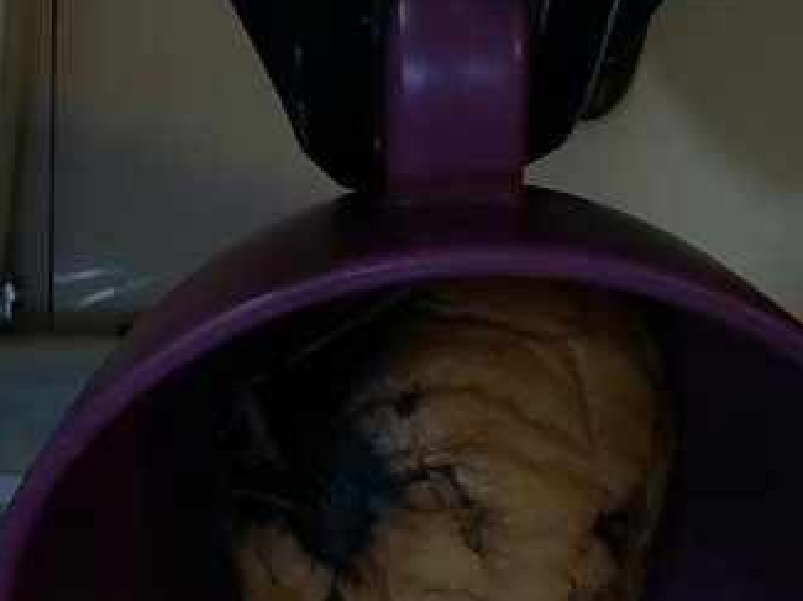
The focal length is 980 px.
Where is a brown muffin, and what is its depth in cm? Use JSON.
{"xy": [455, 458], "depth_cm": 10.2}
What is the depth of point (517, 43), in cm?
7.9
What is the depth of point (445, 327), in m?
0.10
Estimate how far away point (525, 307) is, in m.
0.10
